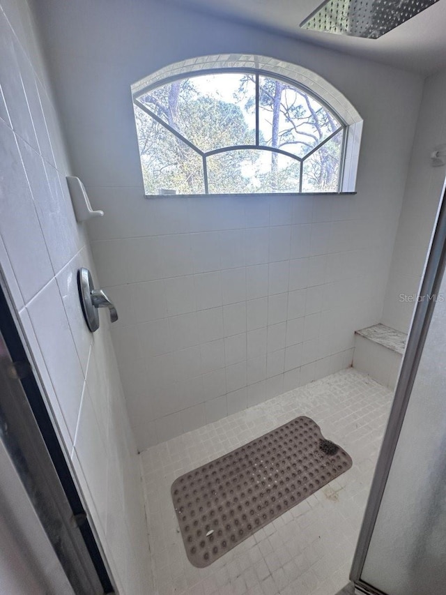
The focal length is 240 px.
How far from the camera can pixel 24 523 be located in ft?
0.94

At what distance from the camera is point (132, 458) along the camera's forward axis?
1.19m

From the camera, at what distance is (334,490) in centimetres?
127

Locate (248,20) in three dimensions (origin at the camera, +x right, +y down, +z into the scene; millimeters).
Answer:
(115, -1256, 1084)

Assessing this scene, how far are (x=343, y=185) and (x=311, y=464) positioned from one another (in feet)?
6.00

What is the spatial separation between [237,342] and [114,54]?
5.03 ft

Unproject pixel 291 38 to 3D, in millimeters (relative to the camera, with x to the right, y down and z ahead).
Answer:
(348, -1312, 1212)

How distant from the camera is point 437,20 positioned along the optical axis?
1109 mm

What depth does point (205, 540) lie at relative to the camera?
3.56 ft

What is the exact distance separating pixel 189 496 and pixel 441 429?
1.23m

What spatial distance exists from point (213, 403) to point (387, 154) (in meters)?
2.13

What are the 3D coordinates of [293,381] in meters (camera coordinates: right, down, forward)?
(0.58, 0.69, 1.96)

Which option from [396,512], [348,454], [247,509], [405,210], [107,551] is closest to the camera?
[107,551]

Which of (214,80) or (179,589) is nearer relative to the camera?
(179,589)

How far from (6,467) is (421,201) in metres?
2.46

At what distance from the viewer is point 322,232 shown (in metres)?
1.61

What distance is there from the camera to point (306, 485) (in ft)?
4.23

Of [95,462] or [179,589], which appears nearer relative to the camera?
[95,462]

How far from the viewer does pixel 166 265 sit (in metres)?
1.28

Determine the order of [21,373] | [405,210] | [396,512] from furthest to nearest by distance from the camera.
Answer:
[405,210], [396,512], [21,373]

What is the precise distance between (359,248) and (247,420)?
60.0 inches

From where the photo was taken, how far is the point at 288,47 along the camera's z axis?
1219 millimetres

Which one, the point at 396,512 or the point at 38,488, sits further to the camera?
the point at 396,512
